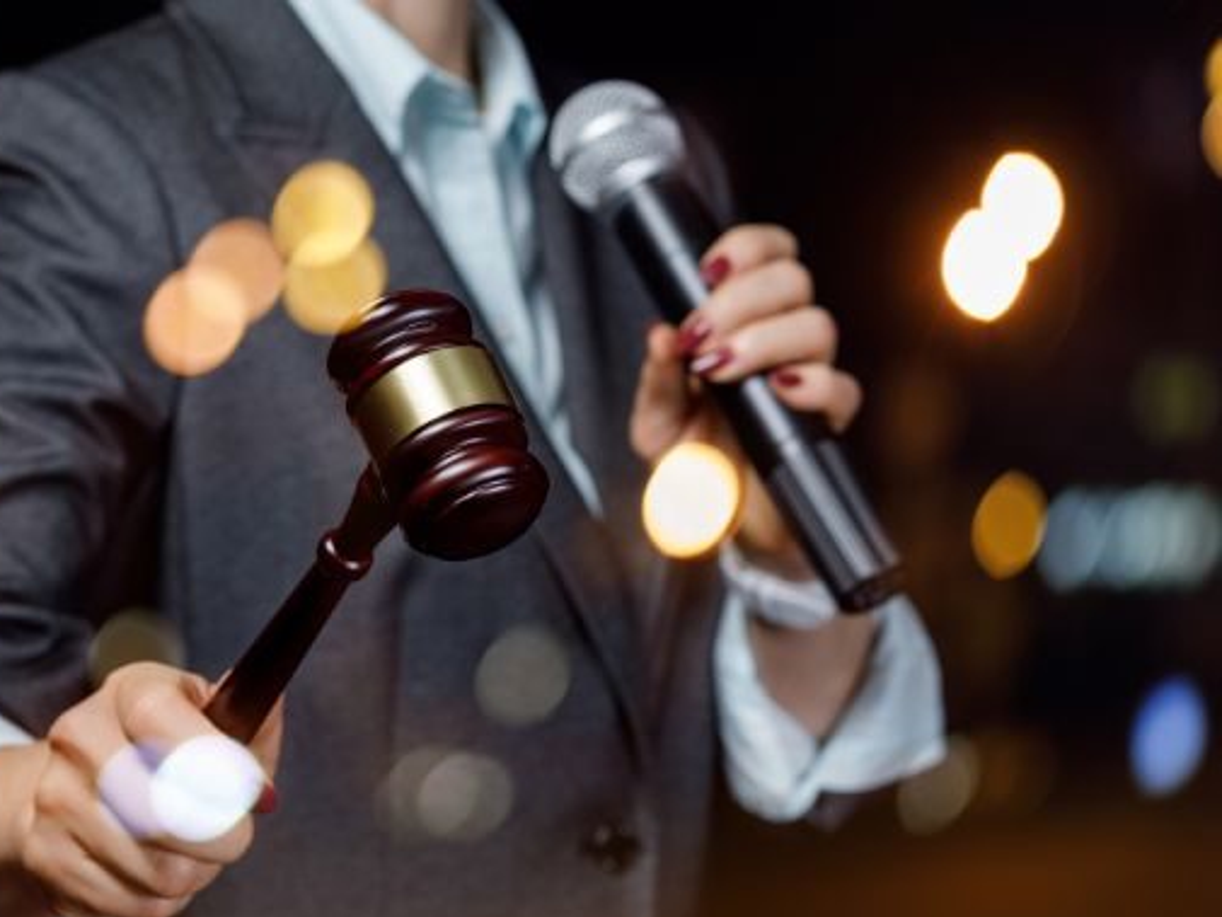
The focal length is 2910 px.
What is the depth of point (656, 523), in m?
1.314
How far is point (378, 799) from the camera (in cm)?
127.0
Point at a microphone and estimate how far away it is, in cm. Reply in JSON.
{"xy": [666, 255], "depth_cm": 121.1}
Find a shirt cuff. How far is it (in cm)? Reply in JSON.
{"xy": [860, 734], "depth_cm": 141.4}
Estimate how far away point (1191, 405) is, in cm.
170.4
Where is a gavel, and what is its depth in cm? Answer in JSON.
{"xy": [405, 475], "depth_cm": 95.3}
